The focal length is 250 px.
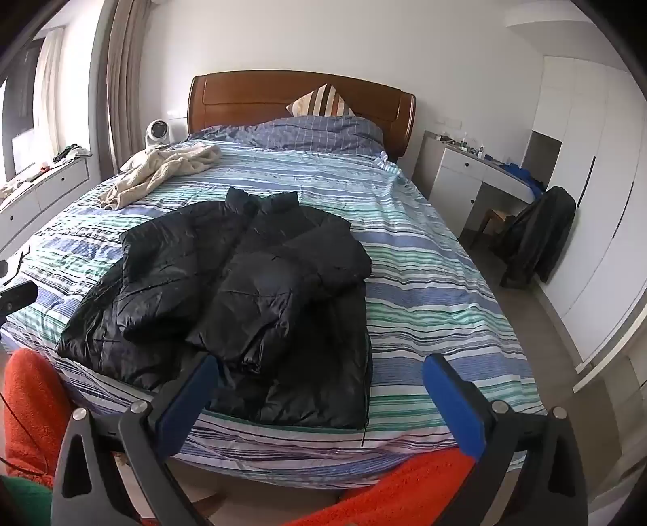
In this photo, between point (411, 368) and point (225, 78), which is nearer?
point (411, 368)

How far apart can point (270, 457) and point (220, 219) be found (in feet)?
1.759

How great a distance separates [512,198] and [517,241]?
1.879 ft

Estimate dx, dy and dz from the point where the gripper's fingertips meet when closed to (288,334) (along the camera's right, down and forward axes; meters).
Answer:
(-0.037, 0.024, 0.153)

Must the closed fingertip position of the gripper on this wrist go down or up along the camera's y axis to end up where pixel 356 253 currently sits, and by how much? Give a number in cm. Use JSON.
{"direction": "up", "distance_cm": 9.5}

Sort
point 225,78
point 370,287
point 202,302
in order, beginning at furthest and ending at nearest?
point 225,78
point 370,287
point 202,302

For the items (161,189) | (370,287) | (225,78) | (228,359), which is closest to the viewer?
(228,359)

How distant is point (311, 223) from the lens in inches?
24.16

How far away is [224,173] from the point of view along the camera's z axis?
0.920m

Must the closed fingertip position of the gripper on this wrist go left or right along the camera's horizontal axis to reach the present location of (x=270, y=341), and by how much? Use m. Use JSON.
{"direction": "left", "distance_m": 0.056}

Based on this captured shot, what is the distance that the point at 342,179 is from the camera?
1.030 meters

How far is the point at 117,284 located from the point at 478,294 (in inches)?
32.06

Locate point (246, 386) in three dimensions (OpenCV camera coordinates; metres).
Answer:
(-0.084, 0.120, 0.260)

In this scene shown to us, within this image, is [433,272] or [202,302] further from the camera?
[433,272]

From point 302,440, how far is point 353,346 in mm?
142

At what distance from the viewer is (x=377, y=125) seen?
1.563m

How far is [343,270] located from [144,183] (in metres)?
0.789

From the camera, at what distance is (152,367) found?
248mm

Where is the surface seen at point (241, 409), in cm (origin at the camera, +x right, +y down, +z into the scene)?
(-8.8, 14.2, 24.4)

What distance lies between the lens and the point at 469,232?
197.6cm

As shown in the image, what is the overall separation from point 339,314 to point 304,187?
2.209 ft

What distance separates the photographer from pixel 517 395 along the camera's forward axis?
0.317 metres

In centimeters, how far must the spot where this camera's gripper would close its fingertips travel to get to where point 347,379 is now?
17.1

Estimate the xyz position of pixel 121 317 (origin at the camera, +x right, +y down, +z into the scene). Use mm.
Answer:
(-267, 47, 254)

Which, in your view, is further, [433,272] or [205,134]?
[205,134]

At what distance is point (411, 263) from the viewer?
587 mm

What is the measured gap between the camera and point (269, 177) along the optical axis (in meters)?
0.941
